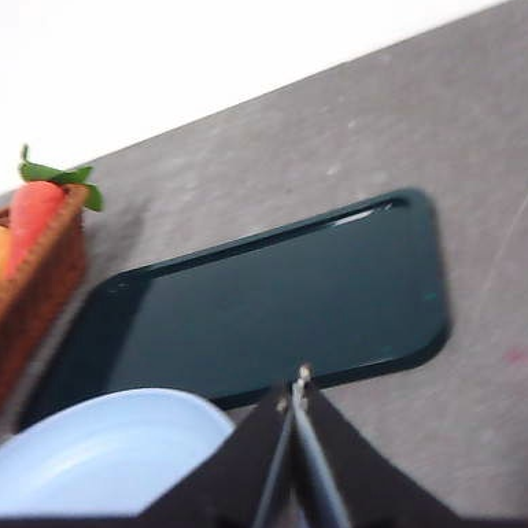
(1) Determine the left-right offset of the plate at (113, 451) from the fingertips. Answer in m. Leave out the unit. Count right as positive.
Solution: -0.095
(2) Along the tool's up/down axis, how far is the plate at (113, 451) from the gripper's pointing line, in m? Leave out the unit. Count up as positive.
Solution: -0.130
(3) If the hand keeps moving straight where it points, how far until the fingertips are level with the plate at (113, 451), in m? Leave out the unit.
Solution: 0.166
